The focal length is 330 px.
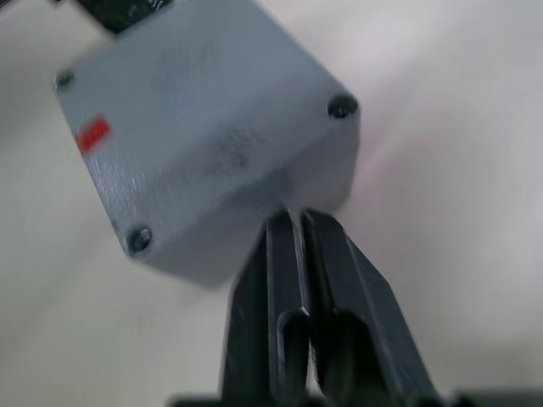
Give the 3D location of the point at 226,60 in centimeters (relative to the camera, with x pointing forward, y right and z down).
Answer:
(10.2, -1.4, -4.3)

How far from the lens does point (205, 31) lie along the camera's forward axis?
0.106m

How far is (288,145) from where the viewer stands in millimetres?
87

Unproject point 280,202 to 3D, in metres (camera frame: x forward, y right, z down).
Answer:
(0.099, 0.003, 0.000)

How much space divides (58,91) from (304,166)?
0.085 meters

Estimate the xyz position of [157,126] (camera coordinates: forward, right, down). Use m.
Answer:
(0.094, -0.033, -0.021)

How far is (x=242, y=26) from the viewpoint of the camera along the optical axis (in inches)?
4.16

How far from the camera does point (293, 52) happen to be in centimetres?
9.7

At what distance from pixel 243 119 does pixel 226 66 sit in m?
0.022

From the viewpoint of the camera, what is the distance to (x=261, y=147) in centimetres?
8.8

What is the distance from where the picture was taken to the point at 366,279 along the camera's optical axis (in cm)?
6.9

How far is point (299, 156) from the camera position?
87mm

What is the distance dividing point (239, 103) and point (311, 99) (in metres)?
0.020

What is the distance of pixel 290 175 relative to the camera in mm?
91

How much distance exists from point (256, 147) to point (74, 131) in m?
0.059

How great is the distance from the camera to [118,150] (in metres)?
0.095

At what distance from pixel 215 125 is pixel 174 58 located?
0.031 metres

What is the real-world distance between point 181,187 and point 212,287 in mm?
52
